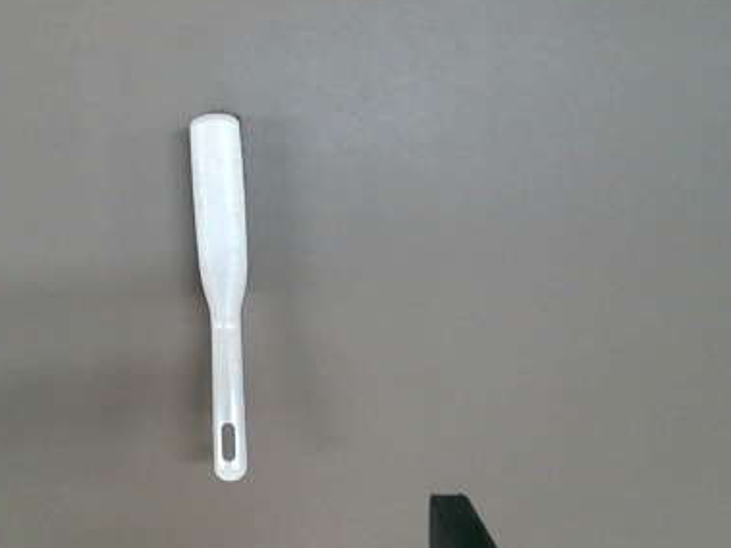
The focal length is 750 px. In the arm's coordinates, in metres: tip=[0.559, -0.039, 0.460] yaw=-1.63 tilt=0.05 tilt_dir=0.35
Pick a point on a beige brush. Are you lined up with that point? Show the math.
Beige brush: at (222, 255)
Spot straight below the gripper: (251, 270)
Offset right in the picture ≈ -0.021 m
Offset up in the picture ≈ 0.018 m
Picture right, in the arm's axes = (cos(yaw), sin(yaw)) = (cos(-1.63), sin(-1.63)) = (-0.059, -0.998)
Picture up, in the arm's axes = (-sin(yaw), cos(yaw)) = (0.998, -0.059)
Move = offset right · picture right + offset up · picture up = -0.021 · (-0.059, -0.998) + 0.018 · (0.998, -0.059) = (0.019, 0.020) m
Target = tip + move = (0.559, -0.039) + (0.019, 0.020) = (0.578, -0.019) m
Length of the move = √(0.019² + 0.020²) = 0.028 m
Lined up (within 0.02 m)? 0.028 ≥ 0.02, so no
